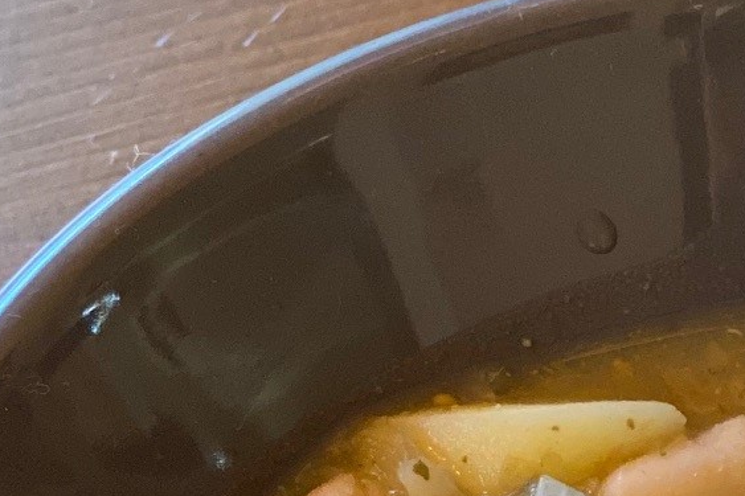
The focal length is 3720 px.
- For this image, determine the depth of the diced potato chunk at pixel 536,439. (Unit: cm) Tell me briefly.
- It's roughly 32 cm from the lens.
